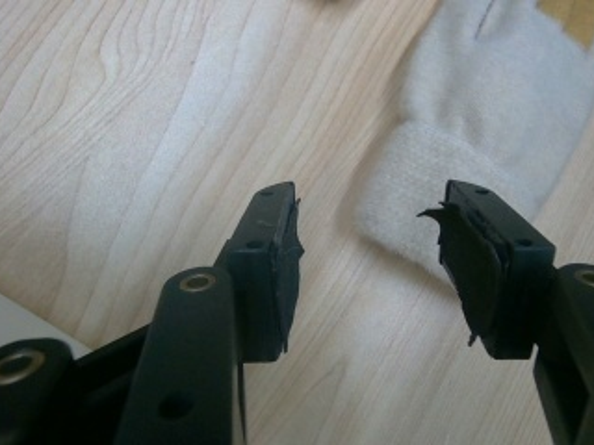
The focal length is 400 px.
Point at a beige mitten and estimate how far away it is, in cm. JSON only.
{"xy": [509, 65], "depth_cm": 17.2}
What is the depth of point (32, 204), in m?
0.158
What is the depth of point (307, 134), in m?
0.182
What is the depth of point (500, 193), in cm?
16.8
